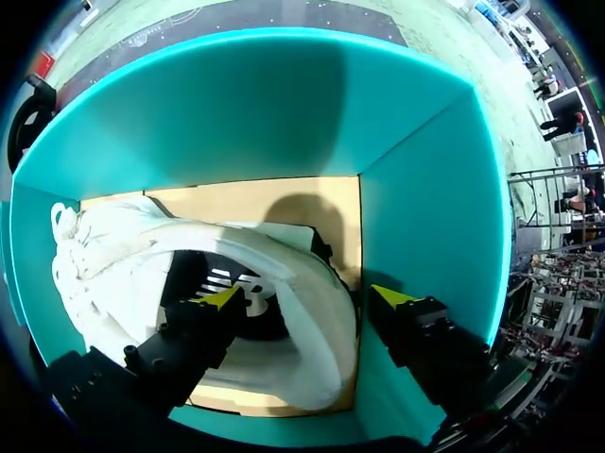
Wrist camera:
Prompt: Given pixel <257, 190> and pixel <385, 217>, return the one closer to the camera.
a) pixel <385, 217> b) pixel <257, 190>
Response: a

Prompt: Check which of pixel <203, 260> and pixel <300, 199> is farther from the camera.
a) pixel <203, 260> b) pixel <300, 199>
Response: b

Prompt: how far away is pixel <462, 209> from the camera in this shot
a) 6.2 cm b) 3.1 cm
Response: a

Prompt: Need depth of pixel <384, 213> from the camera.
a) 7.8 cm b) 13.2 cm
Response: b

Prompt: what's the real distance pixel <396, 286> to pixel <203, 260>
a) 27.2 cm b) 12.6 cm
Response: b

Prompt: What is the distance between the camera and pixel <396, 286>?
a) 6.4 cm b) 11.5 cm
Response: b

